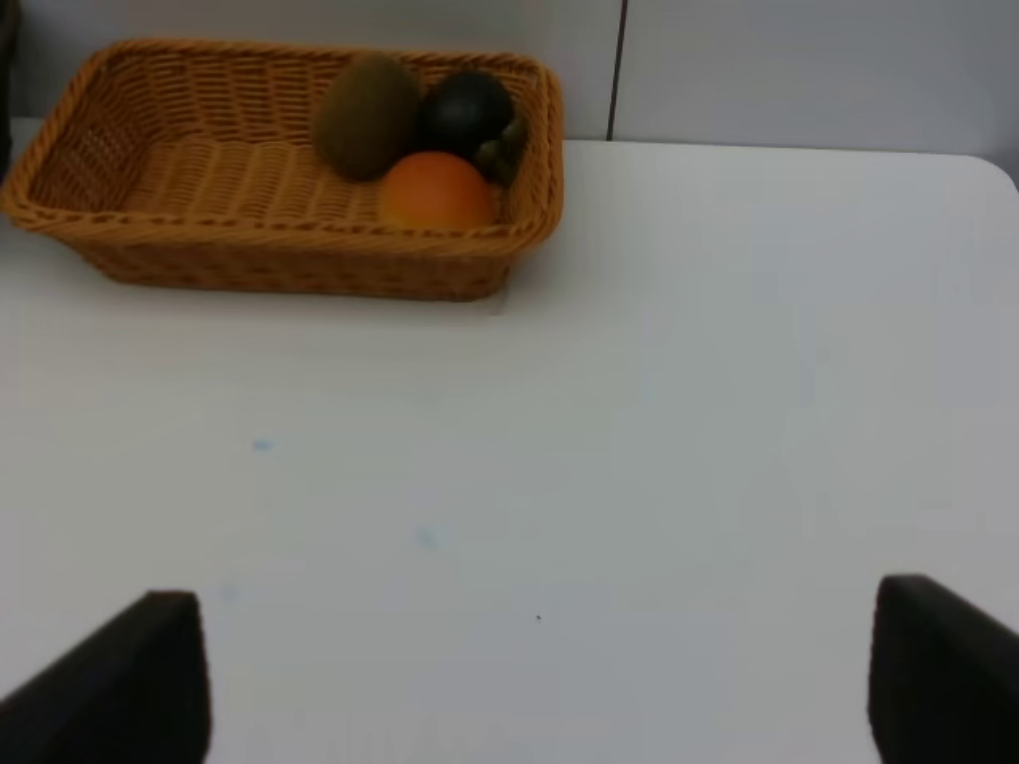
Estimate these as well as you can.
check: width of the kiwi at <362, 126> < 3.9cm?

No

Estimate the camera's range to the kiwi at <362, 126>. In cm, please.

The kiwi at <362, 126> sits 65.5cm from the camera.

